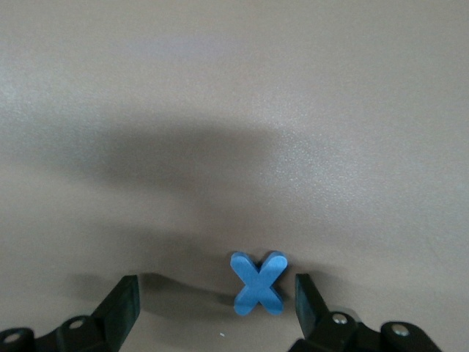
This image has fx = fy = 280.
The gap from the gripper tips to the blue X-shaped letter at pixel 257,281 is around 3.1 centimeters.
